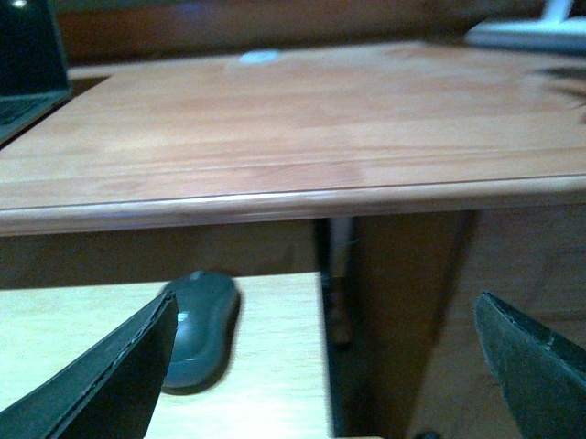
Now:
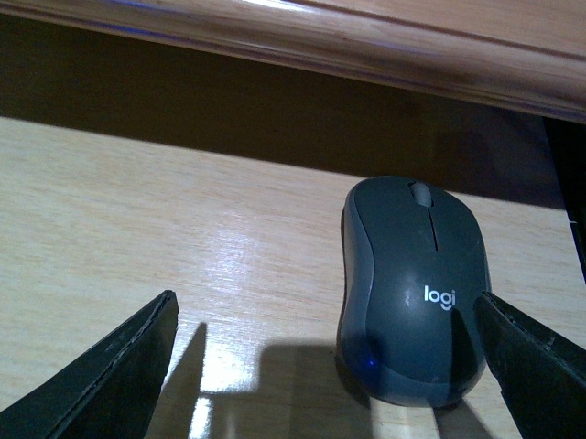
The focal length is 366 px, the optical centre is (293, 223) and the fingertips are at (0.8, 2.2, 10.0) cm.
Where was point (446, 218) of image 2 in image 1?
[203, 282]
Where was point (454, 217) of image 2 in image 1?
[210, 281]
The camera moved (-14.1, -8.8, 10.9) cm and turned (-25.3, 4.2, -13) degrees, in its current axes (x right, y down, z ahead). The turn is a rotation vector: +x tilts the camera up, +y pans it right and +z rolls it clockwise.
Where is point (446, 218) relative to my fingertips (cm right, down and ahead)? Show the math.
Same point in image 1: (203, 282)
Lens distortion: small
Without the rotation = (203, 282) rotated by (25.3, -4.2, 13) degrees = (177, 91)
Shift in x = 177 − 446 = -269 px
Pixels from centre = 177 − 293 = -116 px
Depth = (focal length × move right − pixels from centre × move ahead) / shift = (366 × (-14.1) − (-116) × 10.9) / (-269) = (-5160.6 − (-1264.4)) / (-269) = -3896.2 / (-269) = 14.5 cm
Right of the camera = (x − centre x) × depth / focal length = (446 − 293) × 14.5 / 366 = 6.1 cm
Down from the camera = (y − centre y) × depth / focal length = (218 − 223) × 14.5 / 366 = -0.2 cm
Offset = (right, down, depth) − fingertips = (6.1, -0.2, 14.5) − (0.8, 2.2, 10.0) = (5.3, -2.4, 4.5) cm
Is that point where the fingertips would close? no
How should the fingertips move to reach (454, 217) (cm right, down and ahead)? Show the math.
Same point in image 1: (210, 281)
Lens distortion: small
Without the rotation = (210, 281) rotated by (25.3, -4.2, 13) degrees = (185, 92)
Shift in x = 185 − 454 = -269 px
Pixels from centre = 185 − 293 = -108 px
Depth = (focal length × move right − pixels from centre × move ahead) / shift = (366 × (-14.1) − (-108) × 10.9) / (-269) = (-5160.6 − (-1177.2)) / (-269) = -3983.4 / (-269) = 14.8 cm
Right of the camera = (x − centre x) × depth / focal length = (454 − 293) × 14.8 / 366 = 6.5 cm
Down from the camera = (y − centre y) × depth / focal length = (217 − 223) × 14.8 / 366 = -0.2 cm
Offset = (right, down, depth) − fingertips = (6.5, -0.2, 14.8) − (0.8, 2.2, 10.0) = (5.7, -2.4, 4.8) cm
Is that point where the fingertips would close? no
